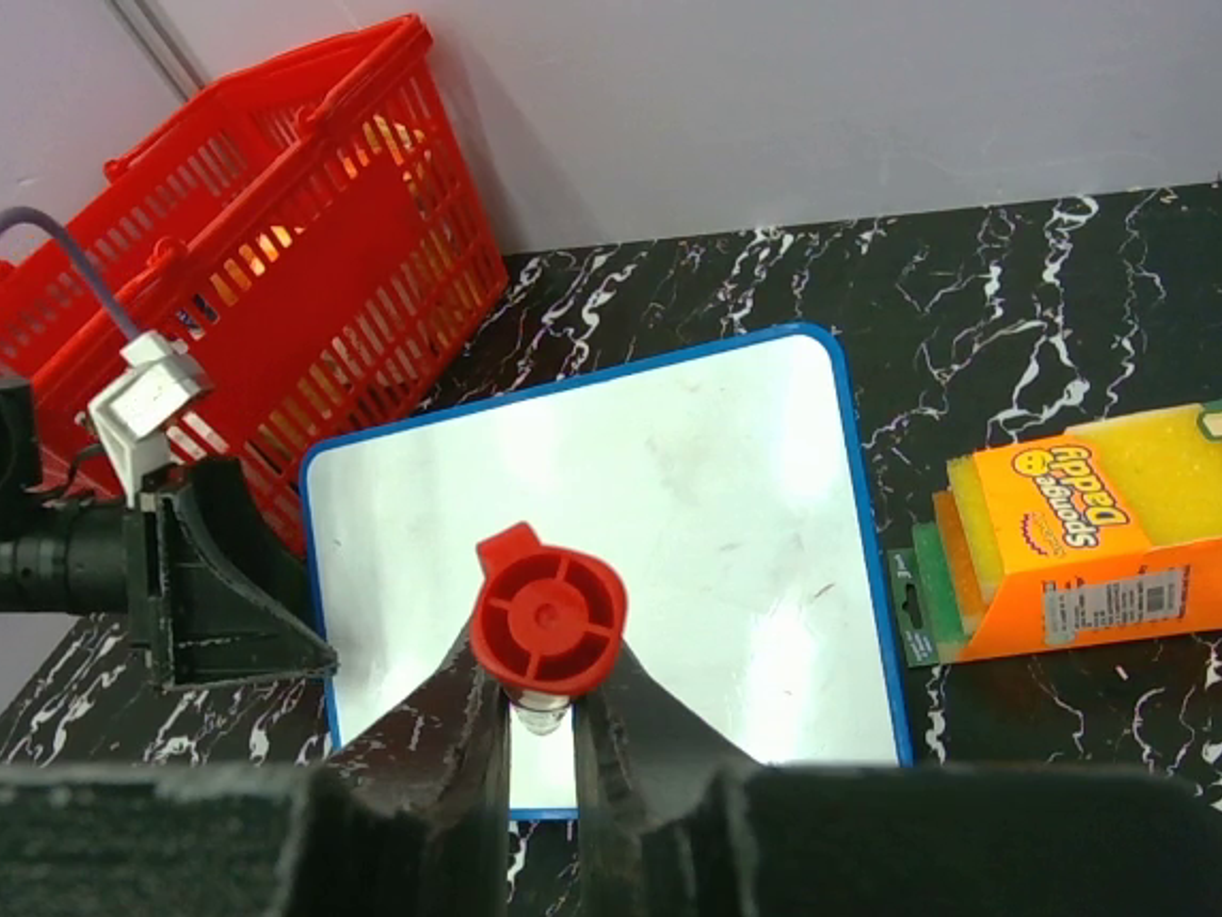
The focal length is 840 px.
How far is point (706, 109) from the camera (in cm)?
62.6
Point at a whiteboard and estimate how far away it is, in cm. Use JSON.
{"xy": [700, 468], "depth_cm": 38.6}
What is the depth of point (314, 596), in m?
0.475
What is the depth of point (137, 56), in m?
0.790
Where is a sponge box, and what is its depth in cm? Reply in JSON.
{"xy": [1080, 538], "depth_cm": 33.4}
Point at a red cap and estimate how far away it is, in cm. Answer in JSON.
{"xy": [549, 619], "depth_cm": 10.4}
